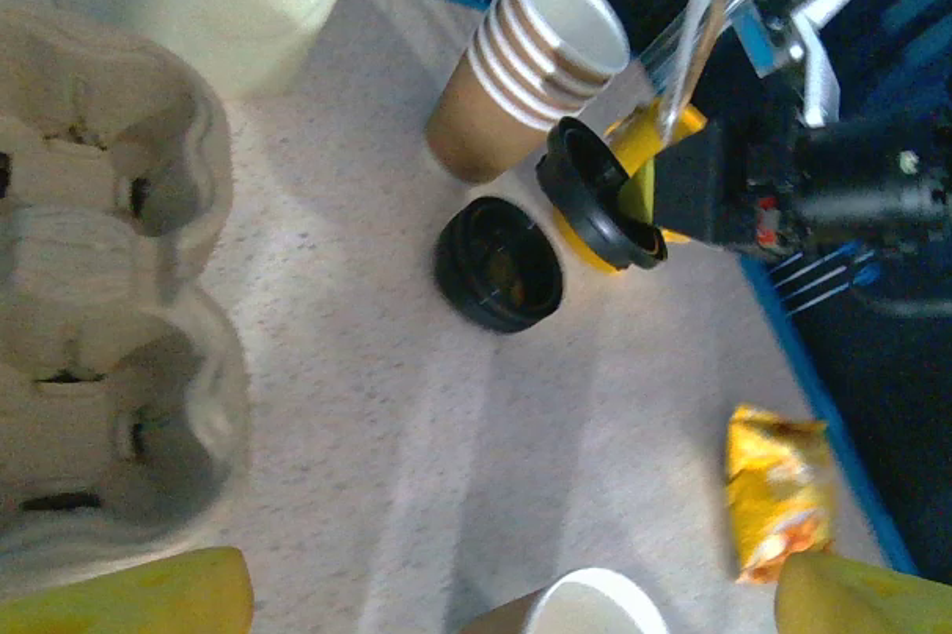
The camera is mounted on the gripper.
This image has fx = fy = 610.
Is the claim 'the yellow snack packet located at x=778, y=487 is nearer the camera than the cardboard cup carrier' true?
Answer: No.
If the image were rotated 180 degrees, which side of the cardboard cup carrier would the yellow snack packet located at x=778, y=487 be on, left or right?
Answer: Left.
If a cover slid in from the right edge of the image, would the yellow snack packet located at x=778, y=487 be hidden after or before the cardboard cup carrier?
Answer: Before.
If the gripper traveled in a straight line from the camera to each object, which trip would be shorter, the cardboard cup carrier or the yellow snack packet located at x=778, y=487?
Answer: The cardboard cup carrier.
